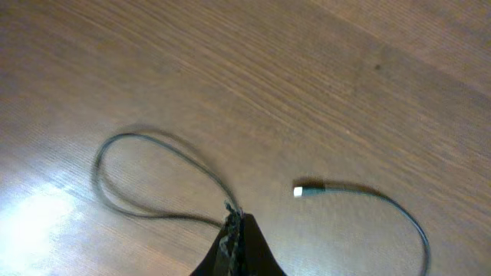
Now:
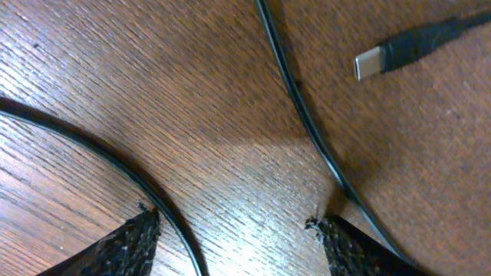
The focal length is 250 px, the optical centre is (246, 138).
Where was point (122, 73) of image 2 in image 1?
[218, 196]
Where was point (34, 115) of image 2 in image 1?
[190, 216]
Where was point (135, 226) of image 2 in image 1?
on the gripper
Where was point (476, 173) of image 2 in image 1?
[354, 202]
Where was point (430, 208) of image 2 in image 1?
[343, 220]
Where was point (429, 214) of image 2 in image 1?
[344, 222]
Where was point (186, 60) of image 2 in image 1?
[237, 188]
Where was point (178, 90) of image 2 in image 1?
[237, 198]
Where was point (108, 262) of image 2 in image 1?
on the gripper
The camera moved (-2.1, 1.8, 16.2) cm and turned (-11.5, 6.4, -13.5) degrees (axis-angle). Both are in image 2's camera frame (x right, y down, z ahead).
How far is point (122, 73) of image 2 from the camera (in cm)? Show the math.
In image 1: (218, 196)
Lens distortion: small
Without the rotation = (218, 196) rotated by (11.5, -6.4, 13.5) degrees = (183, 135)
Shift in y = 135 - 73 = 62 px
Pixels from centre = 135 - 138 = -3 px
Depth = (focal length · move down - pixels from centre · move ahead) / shift = (250 · 1.8 - (-3) · 16.2) / 62 = (450 - (-48.6)) / 62 = 498.6 / 62 = 8.0 cm
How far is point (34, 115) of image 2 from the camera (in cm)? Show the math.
In image 1: (190, 216)
Lens distortion: small
Without the rotation = (190, 216) rotated by (11.5, -6.4, 13.5) degrees = (152, 147)
Shift in x = 152 - 34 = 118 px
Pixels from centre = 152 - 246 = -94 px
Depth = (focal length · move right - pixels from centre · move ahead) / shift = (250 · (-2.1) - (-94) · 16.2) / 118 = (-525 - (-1522.8)) / 118 = 997.8 / 118 = 8.5 cm
